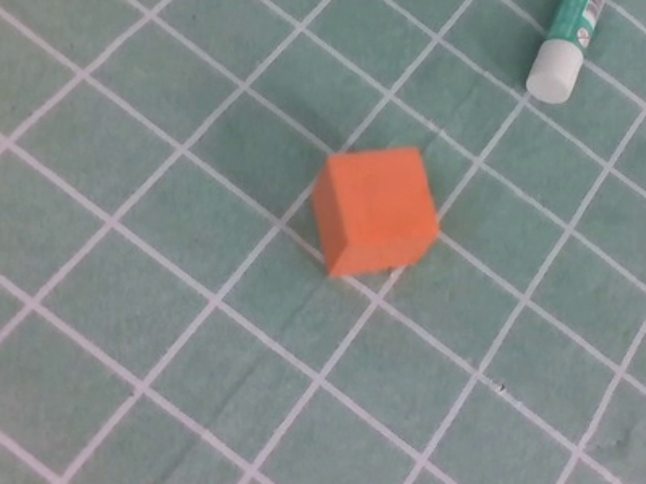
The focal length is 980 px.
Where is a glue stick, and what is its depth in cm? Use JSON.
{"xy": [561, 54], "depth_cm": 44.3}
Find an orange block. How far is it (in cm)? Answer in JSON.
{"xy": [371, 199], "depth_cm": 36.3}
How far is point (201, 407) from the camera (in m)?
0.35
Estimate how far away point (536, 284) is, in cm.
41.3
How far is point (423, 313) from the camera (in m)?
0.39
